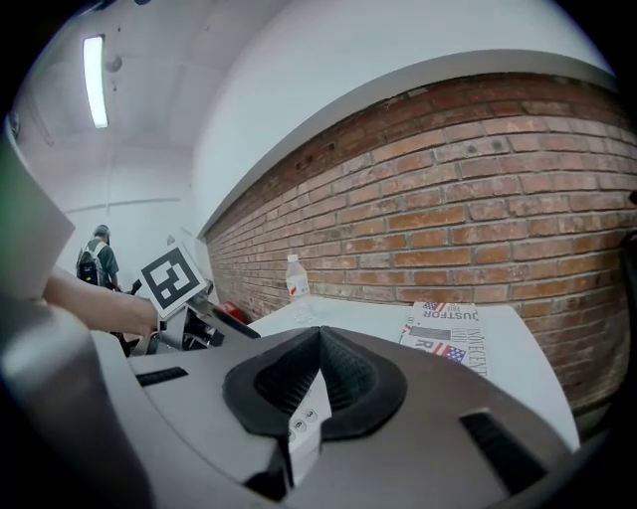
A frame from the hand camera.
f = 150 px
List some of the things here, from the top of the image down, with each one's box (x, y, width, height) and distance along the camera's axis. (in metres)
1. clear plastic bottle: [286, 254, 30, 69]; 0.456 m
2. red object: [220, 301, 26, 23]; 1.234 m

